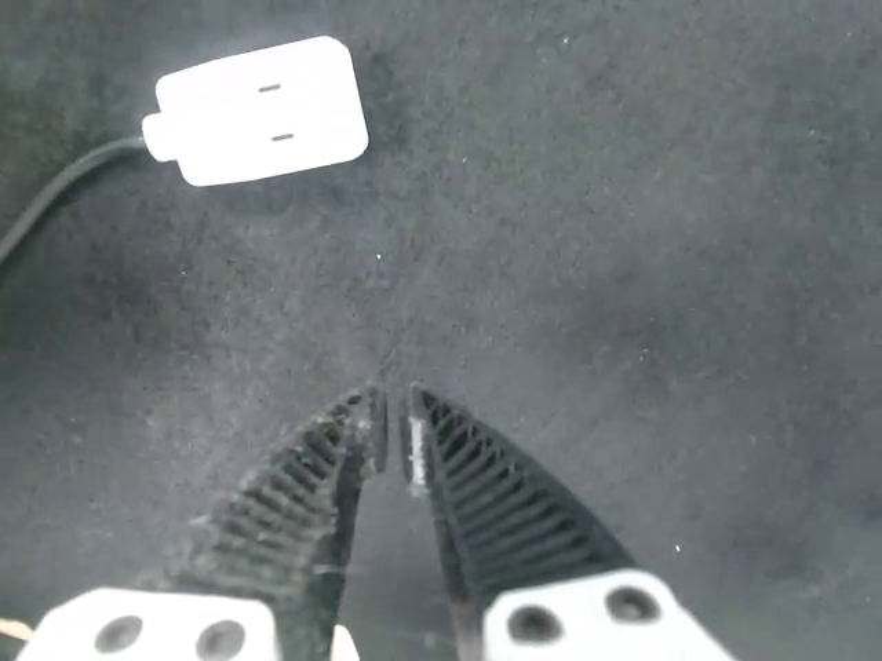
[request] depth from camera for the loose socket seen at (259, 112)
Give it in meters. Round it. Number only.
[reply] 0.16
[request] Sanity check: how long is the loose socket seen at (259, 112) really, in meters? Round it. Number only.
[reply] 0.06
